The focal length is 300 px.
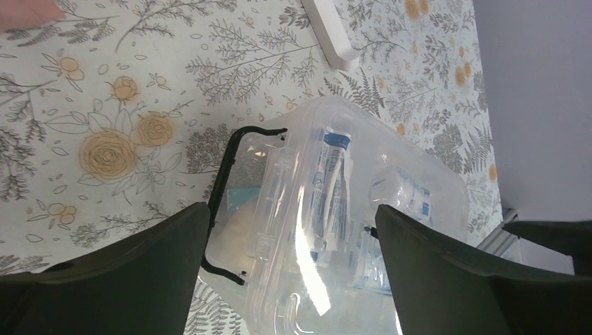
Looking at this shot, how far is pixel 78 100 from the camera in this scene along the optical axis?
0.735 ft

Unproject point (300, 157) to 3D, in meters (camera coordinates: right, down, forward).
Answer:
(0.002, -0.008, 0.191)

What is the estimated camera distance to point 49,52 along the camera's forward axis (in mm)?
214

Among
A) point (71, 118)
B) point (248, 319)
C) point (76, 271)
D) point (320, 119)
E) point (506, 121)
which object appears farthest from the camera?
point (506, 121)

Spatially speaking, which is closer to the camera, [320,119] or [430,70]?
[320,119]

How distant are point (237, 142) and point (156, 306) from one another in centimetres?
14.6

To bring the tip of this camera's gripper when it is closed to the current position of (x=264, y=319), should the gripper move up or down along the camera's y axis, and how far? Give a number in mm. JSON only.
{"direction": "down", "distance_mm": 63}

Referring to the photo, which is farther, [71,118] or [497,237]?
[497,237]

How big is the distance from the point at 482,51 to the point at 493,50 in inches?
0.96

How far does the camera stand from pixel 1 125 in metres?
0.199

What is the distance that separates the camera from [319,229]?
0.656 feet

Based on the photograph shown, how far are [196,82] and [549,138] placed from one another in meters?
0.749

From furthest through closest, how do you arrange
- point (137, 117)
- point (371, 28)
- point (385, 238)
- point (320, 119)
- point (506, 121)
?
point (506, 121) → point (371, 28) → point (137, 117) → point (320, 119) → point (385, 238)

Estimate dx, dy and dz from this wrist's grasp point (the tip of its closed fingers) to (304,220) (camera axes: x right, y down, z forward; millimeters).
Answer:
(7, 13, 42)

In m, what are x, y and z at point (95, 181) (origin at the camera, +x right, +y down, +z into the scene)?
(-0.156, 0.008, 0.230)

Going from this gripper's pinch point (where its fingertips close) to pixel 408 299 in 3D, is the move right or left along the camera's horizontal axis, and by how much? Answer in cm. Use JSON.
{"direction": "right", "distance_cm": 4.2}

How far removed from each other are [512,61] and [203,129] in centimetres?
71.4

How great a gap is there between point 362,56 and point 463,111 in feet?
0.982

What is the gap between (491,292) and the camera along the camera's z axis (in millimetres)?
62

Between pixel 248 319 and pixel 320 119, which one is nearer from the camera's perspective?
pixel 248 319

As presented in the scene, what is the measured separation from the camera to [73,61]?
0.223m

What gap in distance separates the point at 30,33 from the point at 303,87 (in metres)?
0.242

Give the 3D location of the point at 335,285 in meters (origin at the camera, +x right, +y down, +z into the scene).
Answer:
(0.026, 0.079, 0.206)

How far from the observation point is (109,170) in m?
0.235

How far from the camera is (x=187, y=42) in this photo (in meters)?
0.274

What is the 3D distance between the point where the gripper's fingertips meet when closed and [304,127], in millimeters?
66

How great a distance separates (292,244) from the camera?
0.607ft
